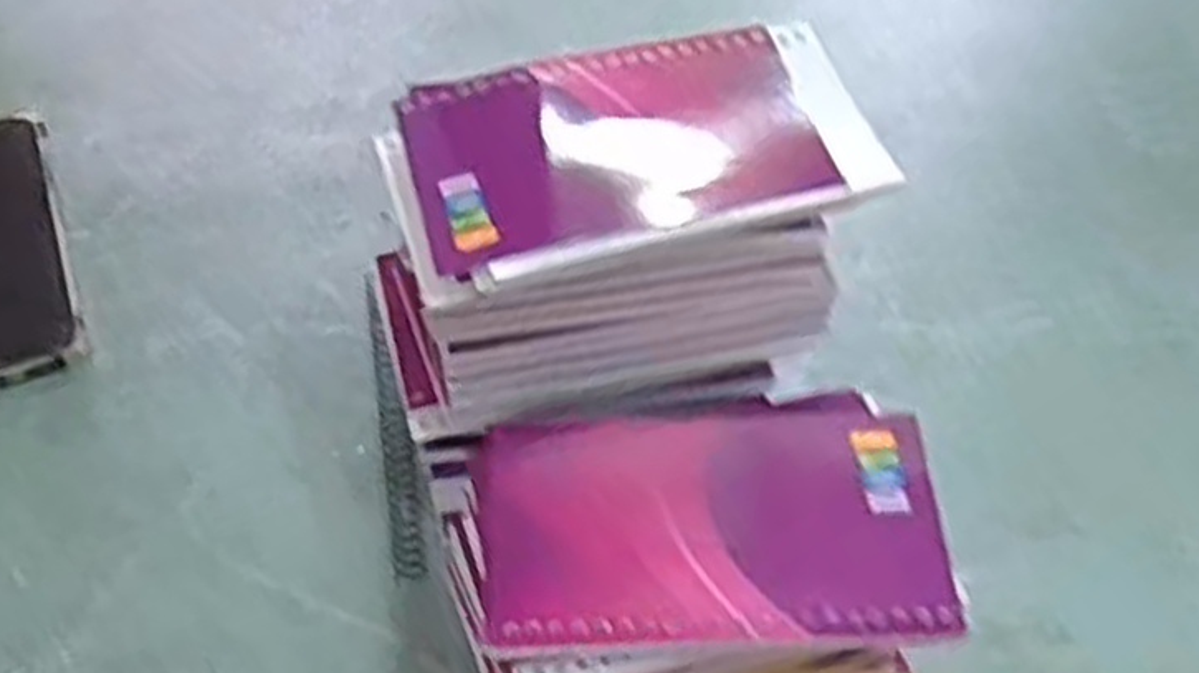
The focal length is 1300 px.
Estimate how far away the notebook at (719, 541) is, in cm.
38.8
